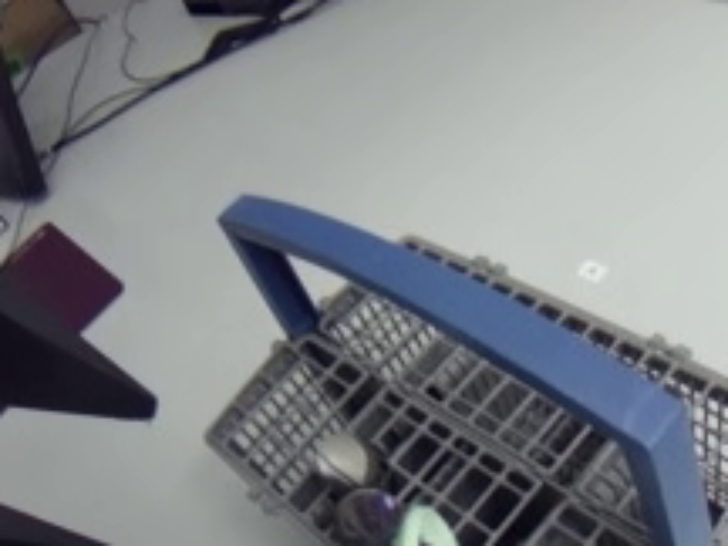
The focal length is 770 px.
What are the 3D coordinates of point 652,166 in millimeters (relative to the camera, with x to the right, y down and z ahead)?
(216, -84, 548)

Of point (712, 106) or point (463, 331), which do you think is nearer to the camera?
point (463, 331)

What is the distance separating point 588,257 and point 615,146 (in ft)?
0.405

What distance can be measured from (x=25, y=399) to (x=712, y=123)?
52.3 cm

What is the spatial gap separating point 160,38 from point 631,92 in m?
0.825

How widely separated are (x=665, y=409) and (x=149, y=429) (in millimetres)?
454

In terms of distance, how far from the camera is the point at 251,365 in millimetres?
559

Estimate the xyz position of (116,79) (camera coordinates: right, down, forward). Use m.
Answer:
(-0.385, -0.307, 1.130)

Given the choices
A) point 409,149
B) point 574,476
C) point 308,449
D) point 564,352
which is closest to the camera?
point 564,352

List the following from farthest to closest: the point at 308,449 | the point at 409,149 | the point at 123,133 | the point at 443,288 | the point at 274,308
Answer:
the point at 123,133
the point at 409,149
the point at 274,308
the point at 308,449
the point at 443,288

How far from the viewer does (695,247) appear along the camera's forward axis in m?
0.479

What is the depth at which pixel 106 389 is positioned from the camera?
27.8 cm

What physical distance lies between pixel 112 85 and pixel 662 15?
2.618 feet

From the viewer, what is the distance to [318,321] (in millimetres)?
378

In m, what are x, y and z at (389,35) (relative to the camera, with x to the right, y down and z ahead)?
(0.027, -0.276, 0.861)

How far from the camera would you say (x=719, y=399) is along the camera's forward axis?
27.4 cm

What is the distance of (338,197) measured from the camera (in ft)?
2.190

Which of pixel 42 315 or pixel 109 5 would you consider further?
pixel 109 5

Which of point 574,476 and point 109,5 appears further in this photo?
point 109,5

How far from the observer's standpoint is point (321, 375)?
0.353 m

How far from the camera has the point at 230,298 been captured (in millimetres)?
624

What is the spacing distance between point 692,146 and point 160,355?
17.90 inches

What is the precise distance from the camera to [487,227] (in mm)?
567
